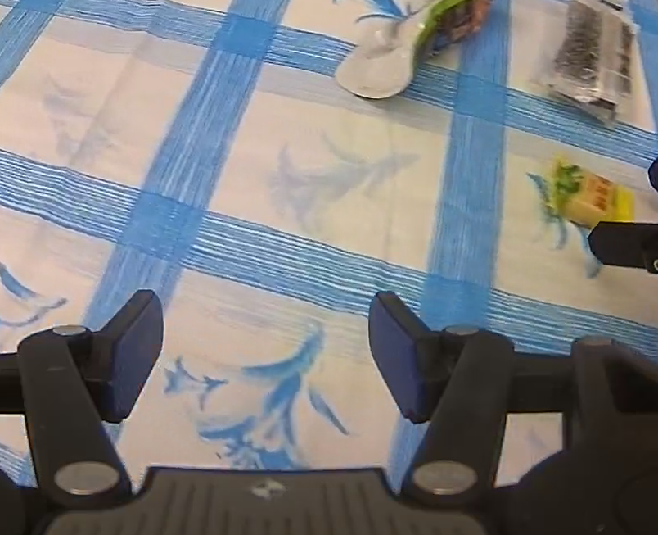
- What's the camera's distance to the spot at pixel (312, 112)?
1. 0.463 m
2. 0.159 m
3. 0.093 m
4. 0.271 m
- 4
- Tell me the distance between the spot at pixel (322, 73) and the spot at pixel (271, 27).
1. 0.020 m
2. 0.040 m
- 2
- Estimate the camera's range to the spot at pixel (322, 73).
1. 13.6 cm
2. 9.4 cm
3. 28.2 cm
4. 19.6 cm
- 3
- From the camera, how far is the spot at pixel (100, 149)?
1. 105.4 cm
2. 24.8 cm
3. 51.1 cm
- 2
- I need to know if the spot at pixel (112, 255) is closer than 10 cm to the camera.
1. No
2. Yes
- 1
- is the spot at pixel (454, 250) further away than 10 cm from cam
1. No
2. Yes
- 2
